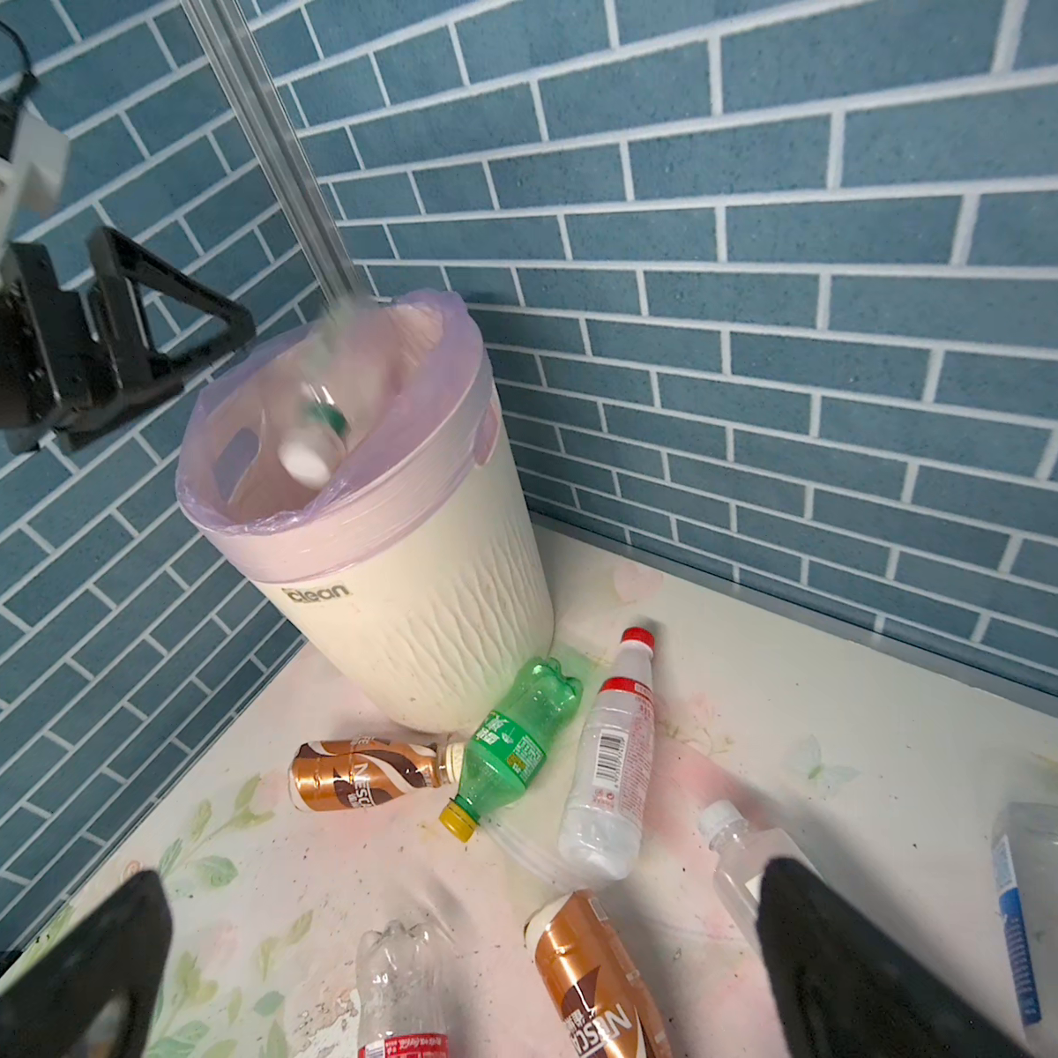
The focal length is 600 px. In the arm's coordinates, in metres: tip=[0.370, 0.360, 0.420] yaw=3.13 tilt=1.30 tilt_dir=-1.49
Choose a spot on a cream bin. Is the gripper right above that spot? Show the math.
Cream bin: at (420, 631)
Spot straight below the gripper: below the image
Offset right in the image ≈ -0.106 m
Offset up in the image ≈ 0.271 m
Image right, in the arm's axes = (cos(yaw), sin(yaw)) = (cos(3.13), sin(3.13)) = (-1.000, 0.012)
Image up, in the arm's axes = (-sin(yaw), cos(yaw)) = (-0.012, -1.000)
Move = offset right * image right + offset up * image up = -0.106 * (-1.000, 0.012) + 0.271 * (-0.012, -1.000) = (0.103, -0.272) m
Target = tip + move = (0.370, 0.360) + (0.103, -0.272) = (0.473, 0.088) m
Distance to move = sqrt(0.103^2 + (-0.272)^2) = 0.291 m
Lined up (within 0.02 m)? 0.291 >= 0.02, so no
